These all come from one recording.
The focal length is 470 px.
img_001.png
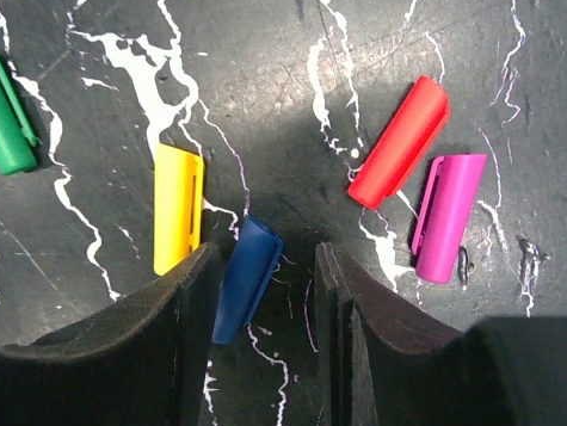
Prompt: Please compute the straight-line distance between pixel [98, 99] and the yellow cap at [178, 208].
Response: ~44 millimetres

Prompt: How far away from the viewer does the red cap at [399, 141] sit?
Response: Looks like 139 millimetres.

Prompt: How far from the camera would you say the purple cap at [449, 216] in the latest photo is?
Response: Depth: 141 millimetres.

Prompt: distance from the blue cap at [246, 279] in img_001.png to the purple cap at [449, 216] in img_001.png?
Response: Straight line: 66 millimetres.

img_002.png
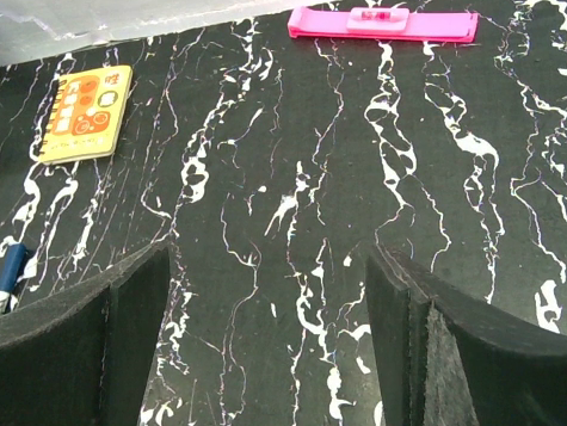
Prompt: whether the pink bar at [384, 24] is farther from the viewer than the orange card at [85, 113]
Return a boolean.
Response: false

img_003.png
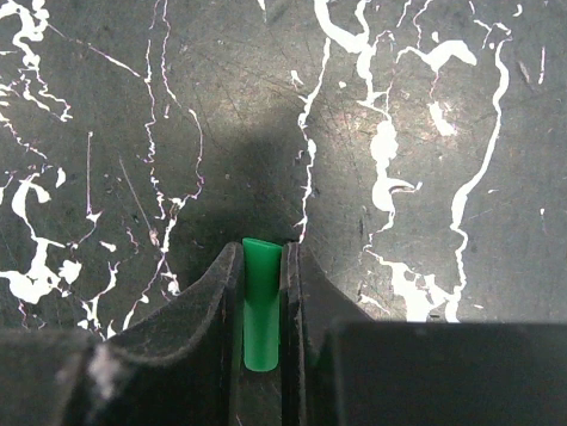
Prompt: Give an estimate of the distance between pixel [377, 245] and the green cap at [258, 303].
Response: It's about 43 millimetres.

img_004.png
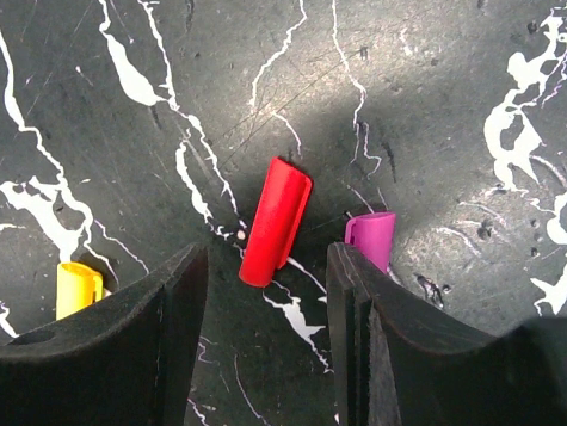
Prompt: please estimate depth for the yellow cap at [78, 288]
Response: 161 millimetres or so.

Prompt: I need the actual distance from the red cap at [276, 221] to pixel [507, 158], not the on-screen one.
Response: Roughly 76 millimetres in a straight line.

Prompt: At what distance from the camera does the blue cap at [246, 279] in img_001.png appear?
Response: That's 153 millimetres.

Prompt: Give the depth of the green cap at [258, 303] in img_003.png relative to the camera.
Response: Approximately 146 millimetres.

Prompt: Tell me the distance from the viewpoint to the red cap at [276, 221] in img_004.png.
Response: I'd say 150 millimetres.

